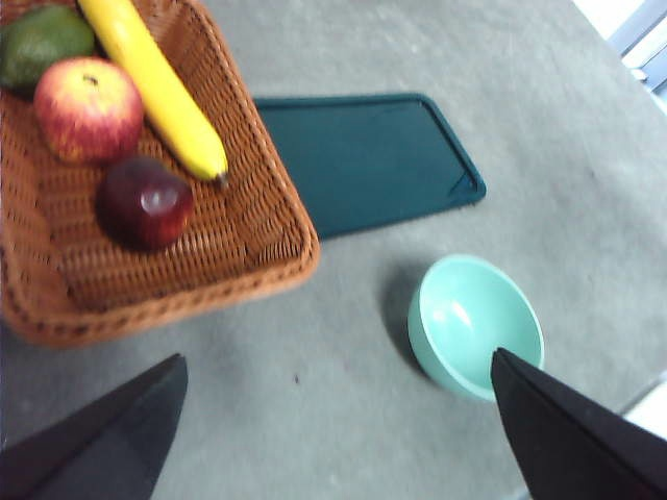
1. In the camera image, which side of the red apple-like fruit at <89, 108>, right or left, is the one farther from the gripper? Answer in JSON.
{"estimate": "left"}
2. Suppose the red apple-like fruit at <89, 108> stays put and the gripper edges right from the camera's view. Does the gap between them shrink? Answer in JSON.
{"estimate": "no"}
3. With columns numbered from the left edge, is the column shift that would bring the green fruit at <40, 43> to the centre positive or negative? Answer in JSON.
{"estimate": "positive"}
4. If you numbered the yellow banana at <156, 84> and the green fruit at <40, 43> from right to left, which would get number 1: the green fruit at <40, 43> or the yellow banana at <156, 84>? Answer in JSON.
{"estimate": "the yellow banana"}
5. In the camera view, is neither 'the gripper is left of the yellow banana at <156, 84>' nor 'the yellow banana at <156, 84> is right of the gripper' false? Answer in JSON.
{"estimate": "no"}
6. Measuring the dark maroon plum at <143, 202>'s sideways offset from the gripper along the camera's right-to-left axis, is it positive or negative? Answer in JSON.
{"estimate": "positive"}
